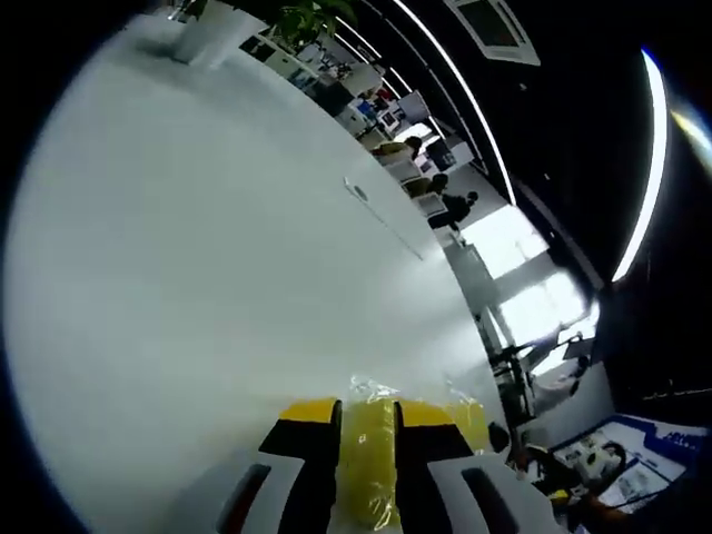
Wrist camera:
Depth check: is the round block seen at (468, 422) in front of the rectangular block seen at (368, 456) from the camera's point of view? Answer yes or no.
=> No.
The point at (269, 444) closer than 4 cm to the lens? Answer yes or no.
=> No.
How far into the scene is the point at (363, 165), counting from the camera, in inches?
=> Estimated at 24.5 in.
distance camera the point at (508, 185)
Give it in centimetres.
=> It's 405.0 cm away.
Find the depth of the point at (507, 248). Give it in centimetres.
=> 452.0 cm from the camera.
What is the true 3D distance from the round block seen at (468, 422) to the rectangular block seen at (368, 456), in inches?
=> It's about 7.4 in.
